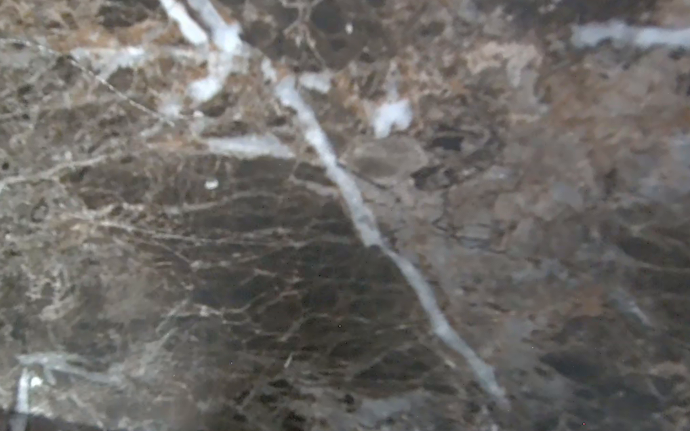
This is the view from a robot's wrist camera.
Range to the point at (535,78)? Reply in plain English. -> The point at (535,78) sits about 4.4 in away.
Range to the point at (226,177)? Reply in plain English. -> The point at (226,177) sits about 4.1 in away.
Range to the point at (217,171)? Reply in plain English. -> The point at (217,171) sits about 4.1 in away.
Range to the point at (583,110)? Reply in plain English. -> The point at (583,110) sits about 4.4 in away.
